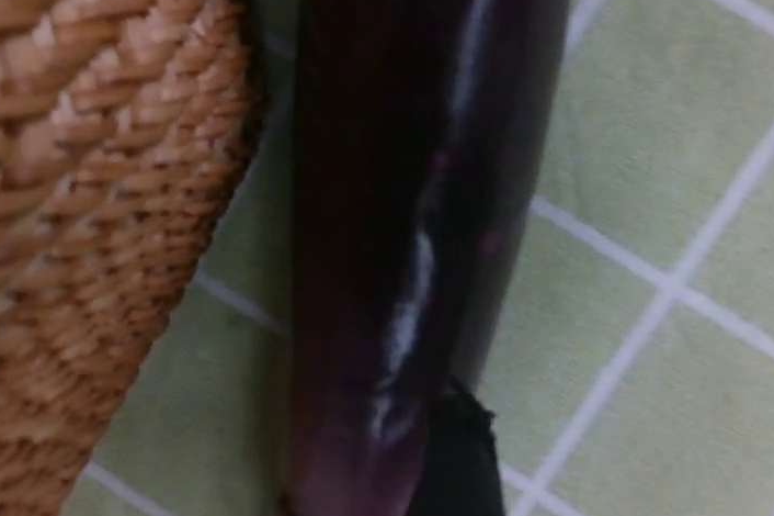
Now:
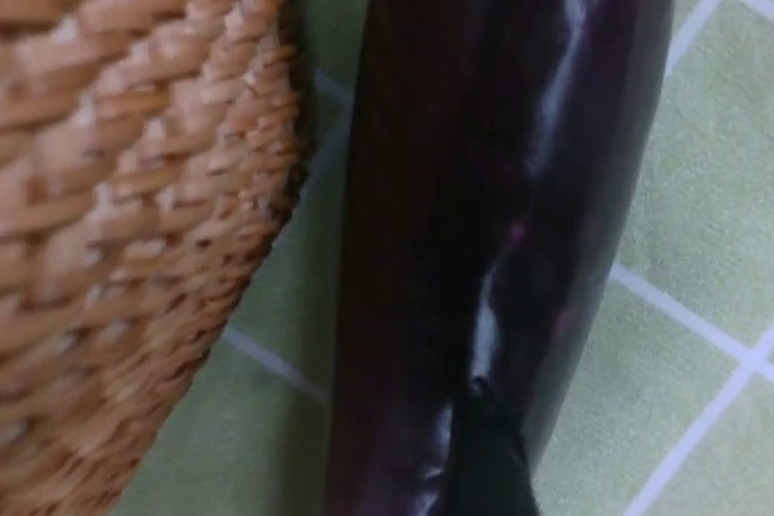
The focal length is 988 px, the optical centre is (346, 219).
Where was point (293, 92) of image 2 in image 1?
[243, 46]
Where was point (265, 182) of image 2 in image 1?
[220, 125]
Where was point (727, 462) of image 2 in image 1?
[653, 381]
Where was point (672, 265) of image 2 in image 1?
[595, 202]
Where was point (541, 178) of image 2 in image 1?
[460, 111]
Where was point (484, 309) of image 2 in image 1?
[419, 233]
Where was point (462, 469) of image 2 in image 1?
on the gripper
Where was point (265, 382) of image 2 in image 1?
[237, 323]
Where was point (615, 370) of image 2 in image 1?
[549, 301]
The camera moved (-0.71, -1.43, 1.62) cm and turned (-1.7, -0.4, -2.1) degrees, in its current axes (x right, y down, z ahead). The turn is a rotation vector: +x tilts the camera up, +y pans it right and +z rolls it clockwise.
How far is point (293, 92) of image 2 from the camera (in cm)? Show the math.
Match in image 1: (243, 46)
Lens distortion: small
Without the rotation = (243, 46) rotated by (1.7, 0.4, 2.1) degrees = (256, 12)
Shift in y = 12 - 92 = -80 px
Pixels from centre = 12 - 219 = -207 px
Depth = (focal length * move down - pixels from centre * move ahead) / shift = (988 * (-1.43) - (-207) * 1.62) / (-80) = (-1412.84 - (-335.34)) / (-80) = -1077.5 / (-80) = 13.5 cm
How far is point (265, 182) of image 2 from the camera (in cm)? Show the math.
Match in image 1: (220, 125)
Lens distortion: small
Without the rotation = (220, 125) rotated by (1.7, 0.4, 2.1) degrees = (231, 91)
Shift in y = 91 - 182 = -91 px
Pixels from centre = 91 - 219 = -128 px
Depth = (focal length * move down - pixels from centre * move ahead) / shift = (988 * (-1.43) - (-128) * 1.62) / (-91) = (-1412.84 - (-207.36)) / (-91) = -1205.48 / (-91) = 13.2 cm
